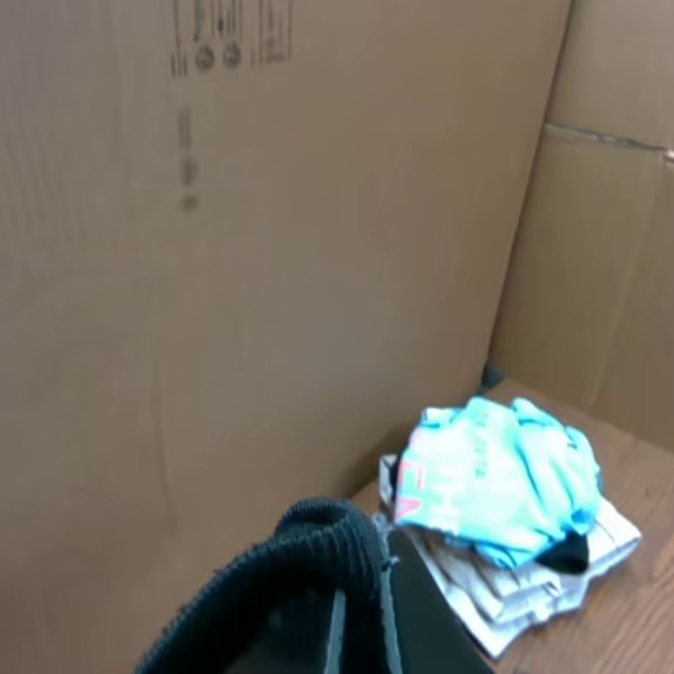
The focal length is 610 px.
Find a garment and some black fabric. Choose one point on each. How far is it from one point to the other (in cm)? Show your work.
Garment: at (500, 474), depth ≈ 70.5 cm
Black fabric: at (566, 558), depth ≈ 69.0 cm
Gap in the image plane ≈ 11.8 cm
Depth gap = 70.5 − 69.0 = 1.5 cm
Distance = √(gap in the image plane² + depth gap²) = √(11.8² + 1.5²) = 11.9 cm
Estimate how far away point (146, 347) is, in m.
0.502
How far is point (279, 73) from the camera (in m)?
0.489
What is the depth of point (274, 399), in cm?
67.2
